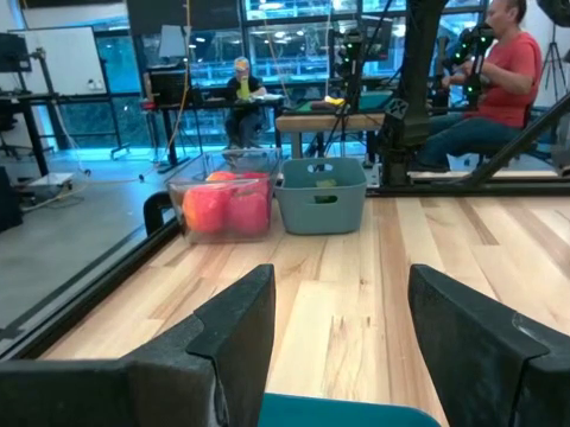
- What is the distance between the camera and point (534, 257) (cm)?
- ~47.4 centimetres
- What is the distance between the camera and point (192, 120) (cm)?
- ~450.2 centimetres
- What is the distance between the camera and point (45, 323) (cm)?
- ~39.9 centimetres
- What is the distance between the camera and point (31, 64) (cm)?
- ~368.4 centimetres
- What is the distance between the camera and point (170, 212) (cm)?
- ~70.9 centimetres
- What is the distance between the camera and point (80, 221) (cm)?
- ~328.8 centimetres
